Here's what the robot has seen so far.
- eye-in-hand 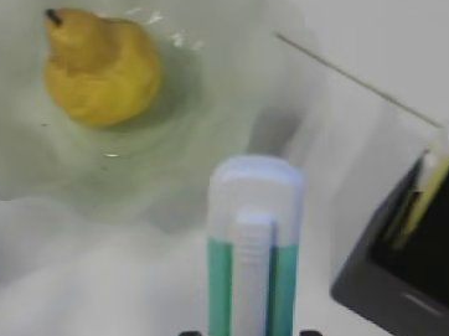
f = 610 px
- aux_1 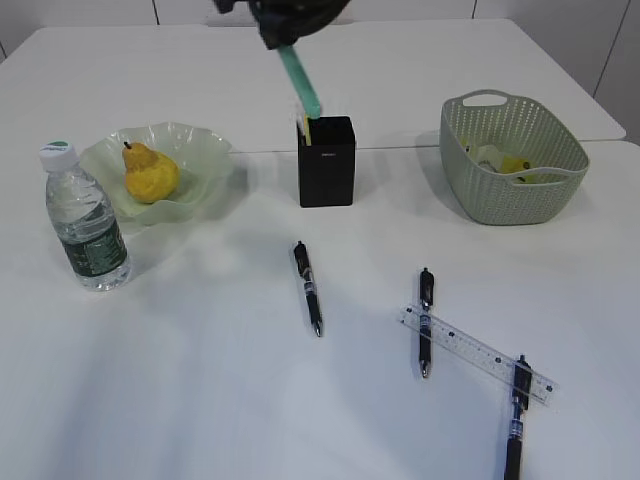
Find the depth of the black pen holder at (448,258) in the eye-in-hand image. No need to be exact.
approximately 323 millimetres
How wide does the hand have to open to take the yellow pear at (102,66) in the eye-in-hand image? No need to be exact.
approximately 71 millimetres
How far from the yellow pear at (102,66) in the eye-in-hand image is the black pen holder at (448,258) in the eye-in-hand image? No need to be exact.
approximately 231 millimetres
